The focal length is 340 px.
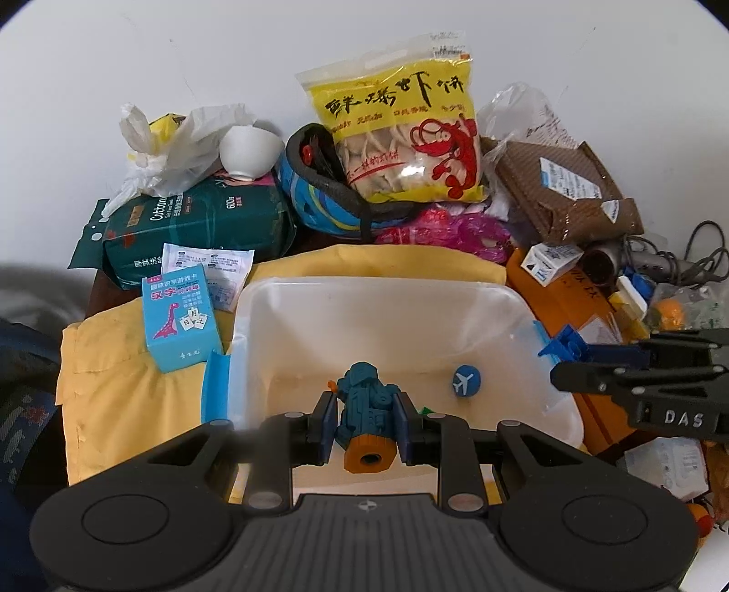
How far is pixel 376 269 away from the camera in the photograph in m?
0.456

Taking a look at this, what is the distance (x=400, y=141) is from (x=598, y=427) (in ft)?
1.614

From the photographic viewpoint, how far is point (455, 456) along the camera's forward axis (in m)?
0.079

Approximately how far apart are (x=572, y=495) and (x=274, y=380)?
13.42 inches

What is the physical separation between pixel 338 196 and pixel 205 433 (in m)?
0.406

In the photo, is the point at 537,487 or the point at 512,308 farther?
the point at 512,308

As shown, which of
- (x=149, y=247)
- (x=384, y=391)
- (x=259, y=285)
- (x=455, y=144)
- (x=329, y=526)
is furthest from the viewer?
(x=455, y=144)

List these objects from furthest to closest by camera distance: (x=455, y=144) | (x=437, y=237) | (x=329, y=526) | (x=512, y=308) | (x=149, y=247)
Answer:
(x=437, y=237)
(x=455, y=144)
(x=149, y=247)
(x=512, y=308)
(x=329, y=526)

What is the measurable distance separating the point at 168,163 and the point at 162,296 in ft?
0.577

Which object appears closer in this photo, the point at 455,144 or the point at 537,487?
the point at 537,487

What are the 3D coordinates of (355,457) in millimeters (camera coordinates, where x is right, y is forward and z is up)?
(-3, 126, -53)

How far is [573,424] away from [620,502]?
233 millimetres

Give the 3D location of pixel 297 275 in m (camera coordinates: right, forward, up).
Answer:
(-0.086, 0.436, 0.062)

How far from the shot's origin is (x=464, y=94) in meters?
0.427

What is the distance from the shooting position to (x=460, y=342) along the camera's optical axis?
0.384 metres

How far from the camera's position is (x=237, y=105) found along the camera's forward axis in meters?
0.383

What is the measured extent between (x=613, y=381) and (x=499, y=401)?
215mm

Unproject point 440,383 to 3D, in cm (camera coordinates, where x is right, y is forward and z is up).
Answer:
(9.6, 41.0, -7.6)

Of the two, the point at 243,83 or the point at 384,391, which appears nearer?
the point at 384,391

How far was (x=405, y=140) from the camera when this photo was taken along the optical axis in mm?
445

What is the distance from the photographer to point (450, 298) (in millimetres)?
329

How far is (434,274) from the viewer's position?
17.61 inches

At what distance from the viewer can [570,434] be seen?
235mm
